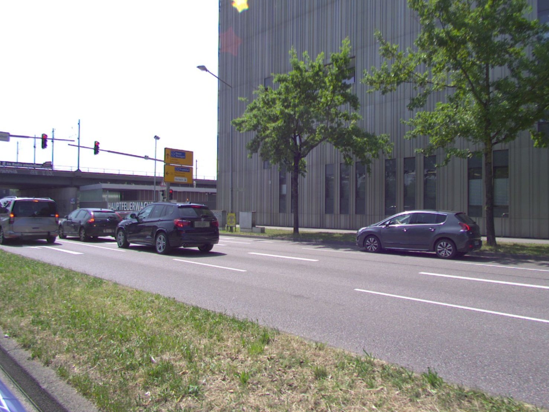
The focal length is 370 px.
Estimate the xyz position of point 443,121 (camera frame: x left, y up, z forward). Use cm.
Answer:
(-718, 350, 1548)

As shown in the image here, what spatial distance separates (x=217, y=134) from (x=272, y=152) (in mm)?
16458

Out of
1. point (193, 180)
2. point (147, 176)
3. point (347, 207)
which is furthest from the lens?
point (147, 176)

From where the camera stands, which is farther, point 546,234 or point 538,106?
point 546,234

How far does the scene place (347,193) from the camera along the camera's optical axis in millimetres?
26980

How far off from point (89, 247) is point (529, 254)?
1563 centimetres

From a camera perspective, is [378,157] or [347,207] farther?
[347,207]

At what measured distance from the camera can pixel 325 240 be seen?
59.3ft

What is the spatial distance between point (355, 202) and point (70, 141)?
19227 mm

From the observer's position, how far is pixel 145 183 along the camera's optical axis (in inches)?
2759

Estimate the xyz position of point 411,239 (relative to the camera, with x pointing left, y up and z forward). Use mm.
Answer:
(-4714, -1121, 12621)

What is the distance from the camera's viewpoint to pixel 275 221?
3127 cm

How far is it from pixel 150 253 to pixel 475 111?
13.4 meters

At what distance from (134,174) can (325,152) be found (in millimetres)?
48537

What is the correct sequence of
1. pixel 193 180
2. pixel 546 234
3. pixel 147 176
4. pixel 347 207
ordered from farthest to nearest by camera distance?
pixel 147 176 → pixel 193 180 → pixel 347 207 → pixel 546 234

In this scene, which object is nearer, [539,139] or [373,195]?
[539,139]

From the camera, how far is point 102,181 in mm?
65309

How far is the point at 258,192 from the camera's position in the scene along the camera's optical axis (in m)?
32.7

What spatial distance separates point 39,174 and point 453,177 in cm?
5858

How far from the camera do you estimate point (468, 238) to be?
11.4m

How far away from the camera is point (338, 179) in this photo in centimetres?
2715

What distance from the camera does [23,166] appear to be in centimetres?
5596

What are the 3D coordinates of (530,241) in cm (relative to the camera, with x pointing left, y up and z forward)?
(-1228, -165, 1746)
